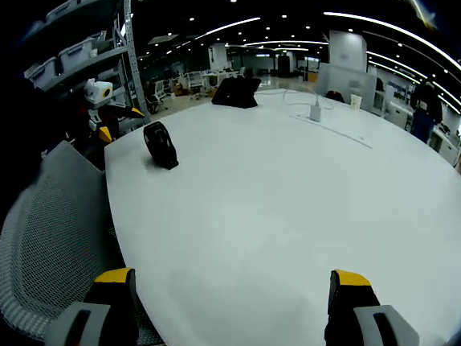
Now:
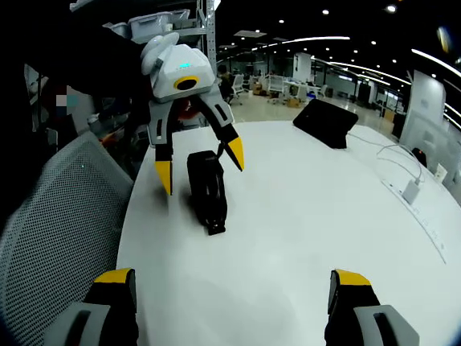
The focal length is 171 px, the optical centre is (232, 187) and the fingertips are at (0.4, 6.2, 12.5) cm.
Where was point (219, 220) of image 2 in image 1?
[173, 159]
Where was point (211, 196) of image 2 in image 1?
[164, 143]
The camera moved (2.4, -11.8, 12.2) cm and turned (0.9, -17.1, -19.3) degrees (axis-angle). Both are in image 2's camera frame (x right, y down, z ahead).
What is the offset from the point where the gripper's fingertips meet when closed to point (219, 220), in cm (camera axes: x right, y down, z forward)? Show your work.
In image 1: (173, 159)
Lens distortion: too large to triangulate
Estimated depth ≈ 22.7 cm
Right of the camera = (x − centre x) × depth ÷ focal length = (219 − 232) × 22.7 ÷ 171 = -1.7 cm
Down from the camera = (y − centre y) × depth ÷ focal length = (220 − 187) × 22.7 ÷ 171 = 4.4 cm
Offset = (right, down, depth) − fingertips = (-1.7, 4.4, 22.7) − (0.4, 6.2, 12.5) = (-2.1, -1.8, 10.2) cm
Between the fingers? no
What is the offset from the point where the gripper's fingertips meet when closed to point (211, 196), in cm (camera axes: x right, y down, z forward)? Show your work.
In image 1: (164, 143)
Lens distortion: too large to triangulate
Estimated depth ≈ 21.9 cm
Right of the camera = (x − centre x) × depth ÷ focal length = (211 − 232) × 21.9 ÷ 171 = -2.7 cm
Down from the camera = (y − centre y) × depth ÷ focal length = (196 − 187) × 21.9 ÷ 171 = 1.2 cm
Offset = (right, down, depth) − fingertips = (-2.7, 1.2, 21.9) − (0.4, 6.2, 12.5) = (-3.1, -5.0, 9.4) cm
Between the fingers? no
